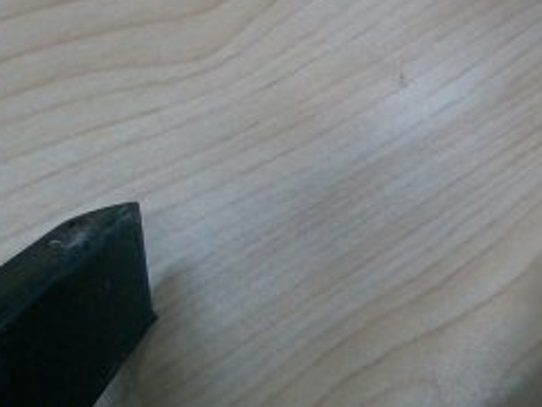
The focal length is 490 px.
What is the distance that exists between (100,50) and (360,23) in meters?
0.067

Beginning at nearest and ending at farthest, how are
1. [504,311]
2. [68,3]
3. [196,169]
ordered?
1. [504,311]
2. [196,169]
3. [68,3]

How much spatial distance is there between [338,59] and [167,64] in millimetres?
43

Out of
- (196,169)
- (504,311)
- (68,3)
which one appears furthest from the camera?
(68,3)

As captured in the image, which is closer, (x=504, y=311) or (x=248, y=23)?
(x=504, y=311)

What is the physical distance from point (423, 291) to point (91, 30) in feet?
0.347

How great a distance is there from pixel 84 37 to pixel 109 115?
0.087 feet

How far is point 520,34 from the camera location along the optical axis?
122 millimetres

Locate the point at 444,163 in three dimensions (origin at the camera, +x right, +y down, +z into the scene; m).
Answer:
(0.040, -0.009, 0.108)

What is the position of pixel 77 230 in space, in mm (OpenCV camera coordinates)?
(-29, 4, 79)

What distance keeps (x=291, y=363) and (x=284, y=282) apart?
0.052ft

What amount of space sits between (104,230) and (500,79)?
98 millimetres

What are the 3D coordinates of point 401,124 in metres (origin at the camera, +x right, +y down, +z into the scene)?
(0.031, -0.019, 0.113)

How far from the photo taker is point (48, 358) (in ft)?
0.216

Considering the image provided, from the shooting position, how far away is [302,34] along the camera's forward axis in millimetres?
128

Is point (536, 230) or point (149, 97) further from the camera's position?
point (149, 97)

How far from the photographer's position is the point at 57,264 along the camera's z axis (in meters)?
0.069

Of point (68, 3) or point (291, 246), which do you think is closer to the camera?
point (291, 246)

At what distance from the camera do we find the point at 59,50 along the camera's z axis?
131mm

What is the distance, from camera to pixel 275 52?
12.6 centimetres

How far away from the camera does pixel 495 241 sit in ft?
0.324

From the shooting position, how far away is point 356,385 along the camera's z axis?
9.0 cm

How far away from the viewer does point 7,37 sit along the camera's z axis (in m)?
0.134
